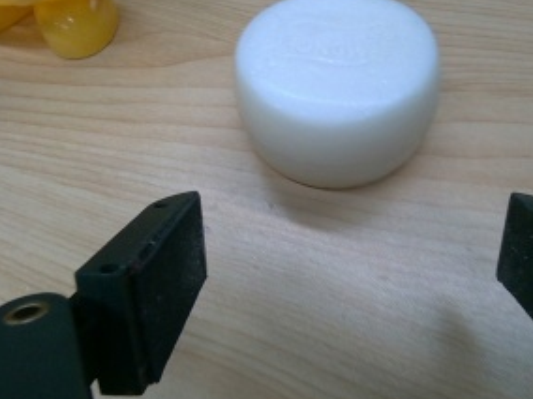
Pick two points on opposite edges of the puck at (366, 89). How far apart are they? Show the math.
True size ≈ 5.9 cm
Edges: (237, 89), (438, 89)
Apparent size = 438 - 237 = 201 px
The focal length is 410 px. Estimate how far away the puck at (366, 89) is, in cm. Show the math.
Distance = focal length · true size / apparent size = 410 · 5.9 / 201 = 12.0 cm
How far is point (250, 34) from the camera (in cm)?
12.7
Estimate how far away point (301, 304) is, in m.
0.120
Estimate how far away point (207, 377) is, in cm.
11.1
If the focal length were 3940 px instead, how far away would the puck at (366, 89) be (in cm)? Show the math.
Distance = focal length · true size / apparent size = 3940 · 5.9 / 201 = 115.7 cm
